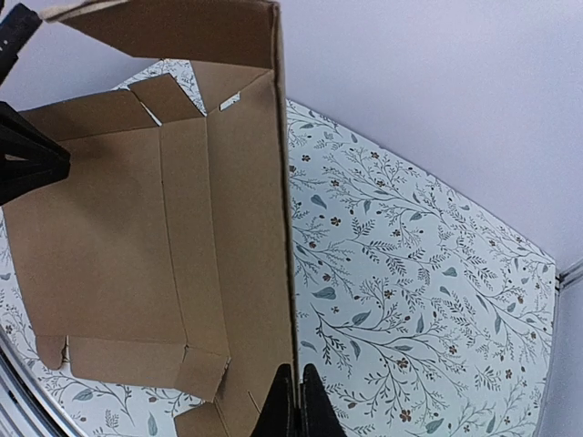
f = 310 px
depth at the point at (531,167) (m):
0.46
real distance the point at (133,330) to the point at (133,160) (m):
0.19
the point at (433,332) depth estimate (m):
0.41
camera range to the point at (187,258) (m):
0.31
range to the point at (133,330) (m):
0.31
which nearer the point at (120,211) vs the point at (405,321):
point at (120,211)
